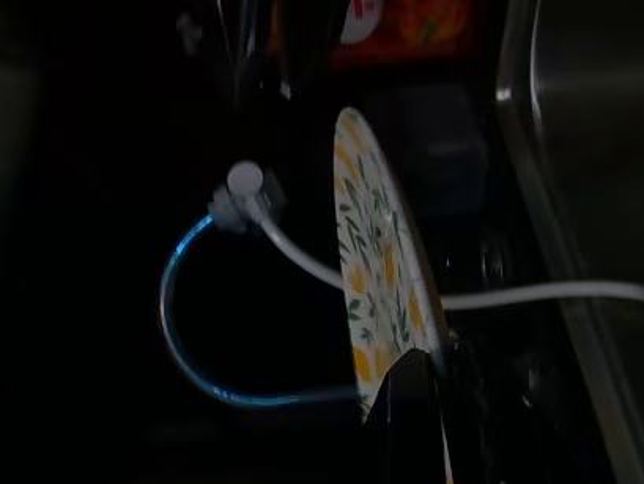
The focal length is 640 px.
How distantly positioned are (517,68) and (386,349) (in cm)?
46.3

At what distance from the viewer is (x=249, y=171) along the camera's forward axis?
1.659 feet

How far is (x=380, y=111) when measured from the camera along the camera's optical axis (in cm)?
65.7

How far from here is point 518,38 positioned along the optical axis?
21.11 inches

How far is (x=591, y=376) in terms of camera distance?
43.9cm

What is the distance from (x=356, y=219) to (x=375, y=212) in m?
0.023

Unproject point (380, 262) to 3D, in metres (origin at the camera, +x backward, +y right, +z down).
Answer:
(-0.159, 0.015, 0.005)

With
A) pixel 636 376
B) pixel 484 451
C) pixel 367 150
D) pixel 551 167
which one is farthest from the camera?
pixel 551 167

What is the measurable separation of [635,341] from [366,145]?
370 mm

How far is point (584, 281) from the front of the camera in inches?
18.34

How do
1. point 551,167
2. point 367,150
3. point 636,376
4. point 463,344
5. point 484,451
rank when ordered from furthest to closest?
1. point 551,167
2. point 636,376
3. point 367,150
4. point 463,344
5. point 484,451

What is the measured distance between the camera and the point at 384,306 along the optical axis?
0.158 metres

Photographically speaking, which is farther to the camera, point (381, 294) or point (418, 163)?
point (418, 163)

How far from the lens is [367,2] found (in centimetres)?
59.6

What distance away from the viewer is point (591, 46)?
52.1 cm

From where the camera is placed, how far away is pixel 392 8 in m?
0.598

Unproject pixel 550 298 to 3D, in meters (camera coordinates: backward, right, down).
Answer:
(-0.481, 0.176, 0.044)

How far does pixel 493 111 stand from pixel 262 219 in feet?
0.846

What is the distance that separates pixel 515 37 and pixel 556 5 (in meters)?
0.045

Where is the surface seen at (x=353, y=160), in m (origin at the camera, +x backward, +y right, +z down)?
(-0.170, 0.009, -0.021)

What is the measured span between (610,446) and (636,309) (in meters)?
0.105

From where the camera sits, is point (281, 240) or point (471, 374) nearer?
point (471, 374)

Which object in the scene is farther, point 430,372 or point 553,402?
point 553,402
